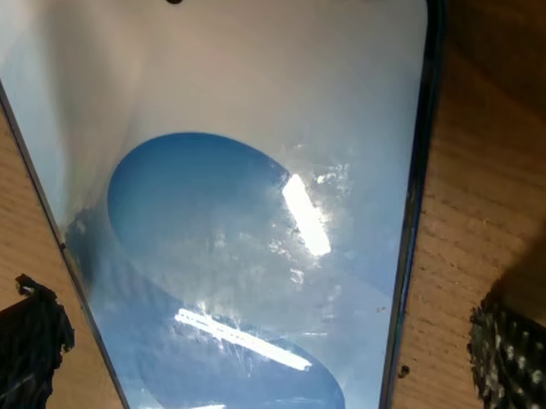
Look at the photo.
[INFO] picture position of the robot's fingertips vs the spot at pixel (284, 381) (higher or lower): Higher
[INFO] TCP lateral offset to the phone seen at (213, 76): Left 0.8 cm
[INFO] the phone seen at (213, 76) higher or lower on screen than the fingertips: Higher
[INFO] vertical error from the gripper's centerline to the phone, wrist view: Up 5.6 cm
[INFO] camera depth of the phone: 6.7 cm
